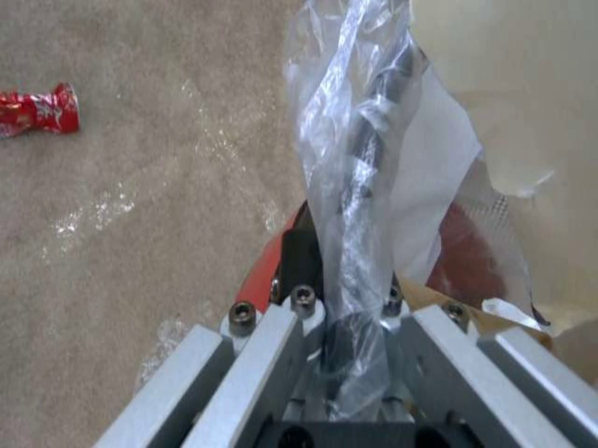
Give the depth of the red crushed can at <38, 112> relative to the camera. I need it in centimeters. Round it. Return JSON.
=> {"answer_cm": 46}
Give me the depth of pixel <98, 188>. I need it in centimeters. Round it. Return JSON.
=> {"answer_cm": 46}
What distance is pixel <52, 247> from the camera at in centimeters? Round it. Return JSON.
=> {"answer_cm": 42}
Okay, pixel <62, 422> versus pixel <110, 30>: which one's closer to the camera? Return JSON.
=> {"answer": "pixel <62, 422>"}
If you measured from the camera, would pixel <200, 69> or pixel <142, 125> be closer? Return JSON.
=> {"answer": "pixel <142, 125>"}
